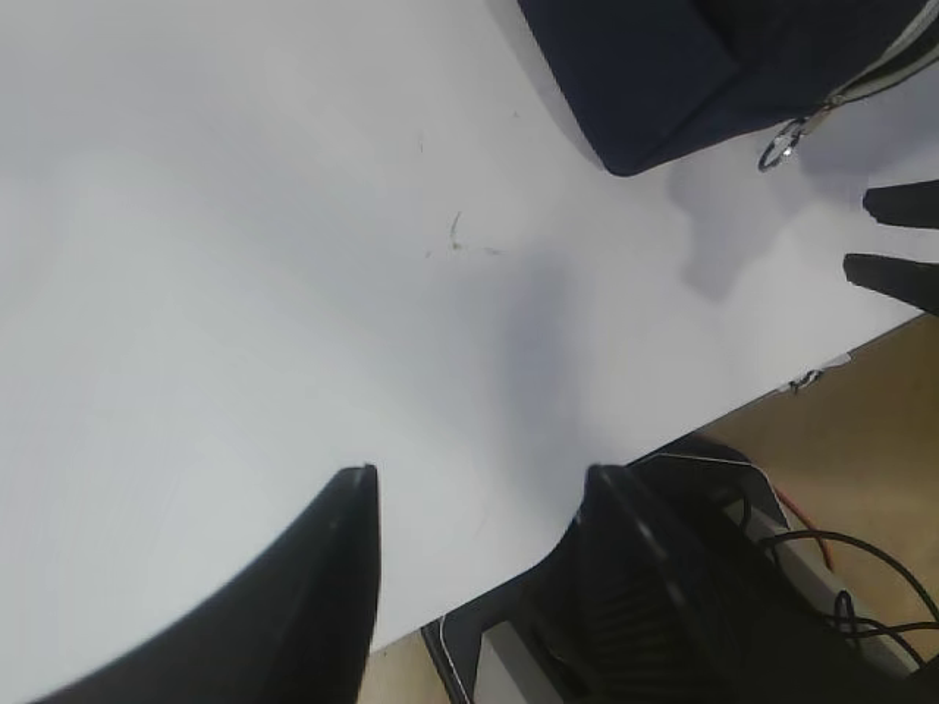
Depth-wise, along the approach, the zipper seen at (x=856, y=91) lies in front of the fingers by 20.5 cm.
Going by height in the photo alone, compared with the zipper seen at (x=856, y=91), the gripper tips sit lower.
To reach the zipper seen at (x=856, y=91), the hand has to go right.
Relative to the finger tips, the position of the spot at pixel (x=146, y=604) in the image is lower.
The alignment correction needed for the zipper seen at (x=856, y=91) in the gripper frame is 15.1 cm right and 5.6 cm up.
